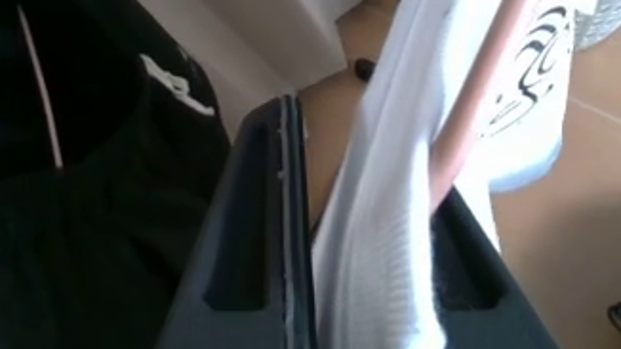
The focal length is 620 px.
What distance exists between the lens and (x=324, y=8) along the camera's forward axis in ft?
4.376

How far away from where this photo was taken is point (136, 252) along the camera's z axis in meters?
0.380

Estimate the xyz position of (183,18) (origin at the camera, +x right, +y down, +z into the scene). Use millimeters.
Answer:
(-195, -242, 940)

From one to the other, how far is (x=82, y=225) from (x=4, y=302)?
58 millimetres

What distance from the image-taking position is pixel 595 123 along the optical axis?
1281 millimetres

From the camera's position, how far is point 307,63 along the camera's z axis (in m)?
1.341

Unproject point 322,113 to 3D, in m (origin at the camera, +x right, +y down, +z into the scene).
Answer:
(0.028, -0.142, 1.418)

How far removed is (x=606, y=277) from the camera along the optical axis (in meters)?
1.212

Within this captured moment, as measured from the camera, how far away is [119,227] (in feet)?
1.221

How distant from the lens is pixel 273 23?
1.154m

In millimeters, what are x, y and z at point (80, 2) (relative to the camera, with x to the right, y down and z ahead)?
(-151, -113, 396)

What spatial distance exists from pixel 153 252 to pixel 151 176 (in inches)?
1.99

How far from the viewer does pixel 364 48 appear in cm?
143.8

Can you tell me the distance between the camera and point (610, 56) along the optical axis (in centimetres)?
130.1
